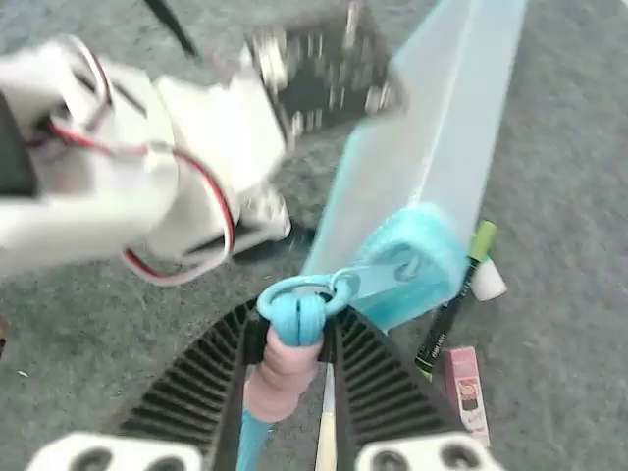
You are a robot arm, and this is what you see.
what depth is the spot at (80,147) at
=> 5.3 in
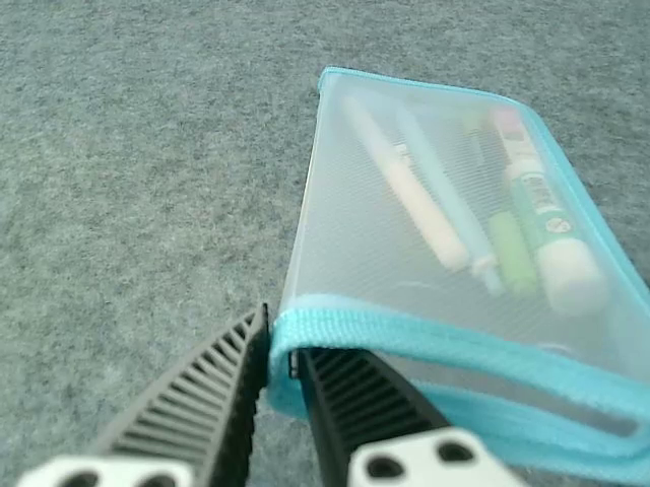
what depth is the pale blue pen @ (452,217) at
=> 7.9 in
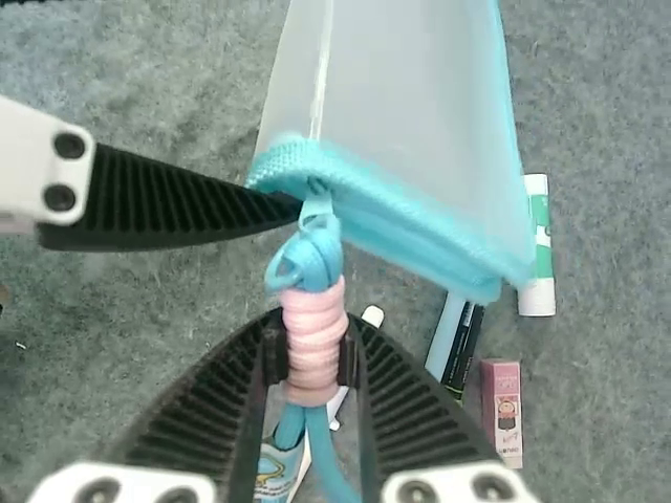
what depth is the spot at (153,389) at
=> 9.7 in
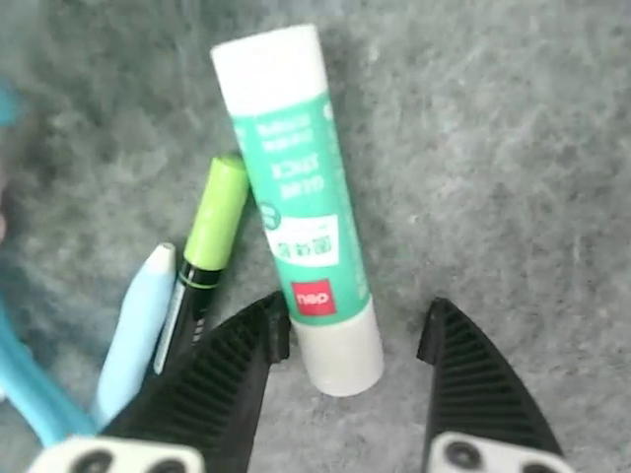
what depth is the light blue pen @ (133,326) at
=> 4.3 in
